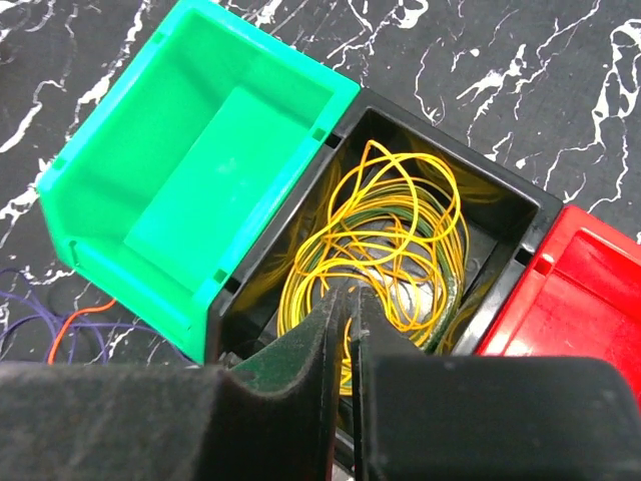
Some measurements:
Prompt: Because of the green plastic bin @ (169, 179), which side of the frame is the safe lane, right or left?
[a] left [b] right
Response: b

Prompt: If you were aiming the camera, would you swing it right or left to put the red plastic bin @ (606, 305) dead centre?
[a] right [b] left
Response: a

